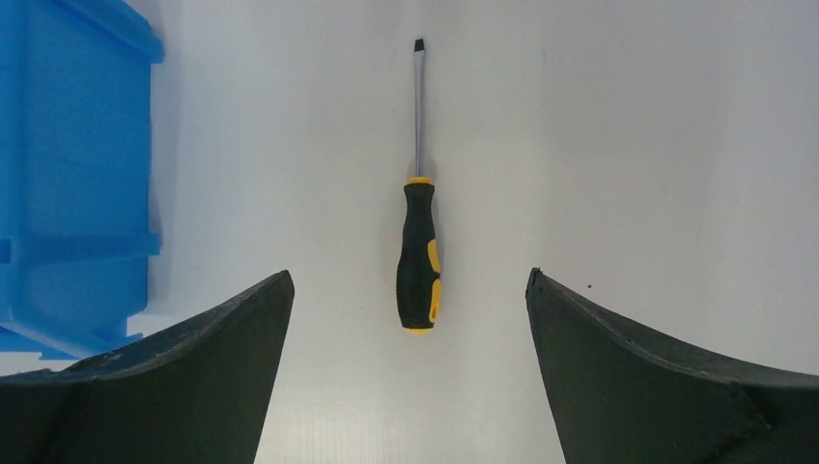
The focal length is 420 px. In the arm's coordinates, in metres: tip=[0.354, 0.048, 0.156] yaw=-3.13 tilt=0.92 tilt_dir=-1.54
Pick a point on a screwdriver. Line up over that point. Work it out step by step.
Screwdriver: pixel (419, 266)
Where the gripper would land: (415, 263)
Gap right in the image ≈ 0.003 m
Gap up in the image ≈ -0.002 m
Image right, in the arm's axes = (cos(yaw), sin(yaw)) = (cos(-3.13), sin(-3.13)) = (-1.000, -0.012)
Image up, in the arm's axes = (-sin(yaw), cos(yaw)) = (0.012, -1.000)
Move = gap right × image right + gap up × image up = 0.003 × (-1.000, -0.012) + (-0.002) × (0.012, -1.000) = (-0.003, 0.002) m
New position = tip + move = (0.354, 0.048) + (-0.003, 0.002) = (0.351, 0.050) m
Length of the move = √((-0.003)² + 0.002²) = 0.004 m
Lined up already (within 0.02 m)? 0.004 < 0.02, so yes
